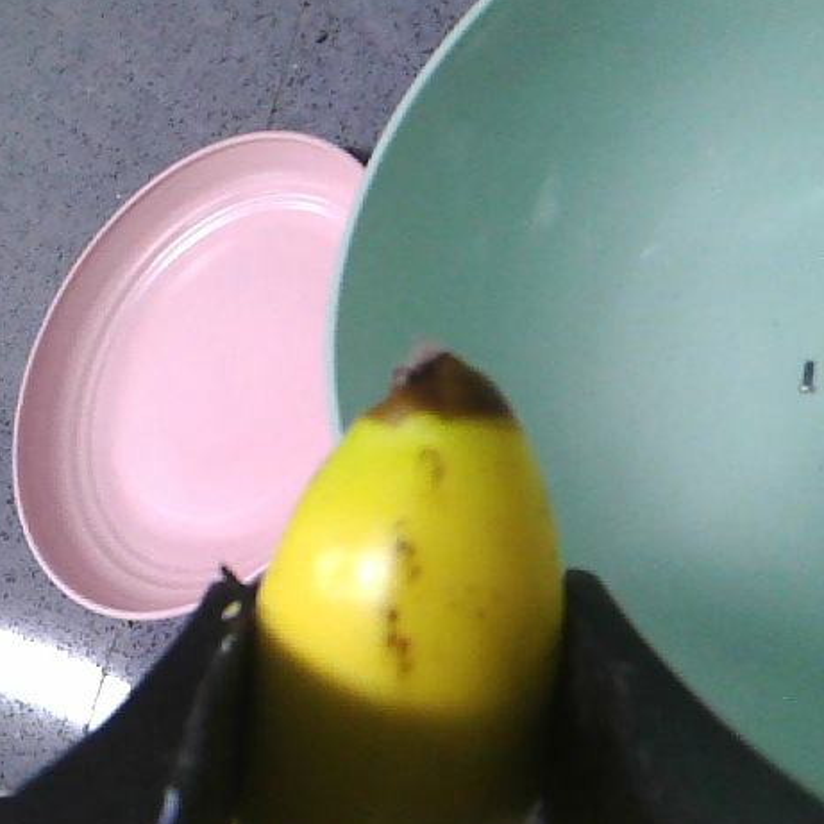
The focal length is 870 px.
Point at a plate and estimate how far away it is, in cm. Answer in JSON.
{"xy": [176, 426], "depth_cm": 36.0}
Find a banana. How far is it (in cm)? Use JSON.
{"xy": [410, 597], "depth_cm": 8.5}
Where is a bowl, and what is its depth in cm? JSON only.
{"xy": [656, 204], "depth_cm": 24.9}
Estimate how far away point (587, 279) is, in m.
0.252
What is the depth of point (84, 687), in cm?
33.9
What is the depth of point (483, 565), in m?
0.088
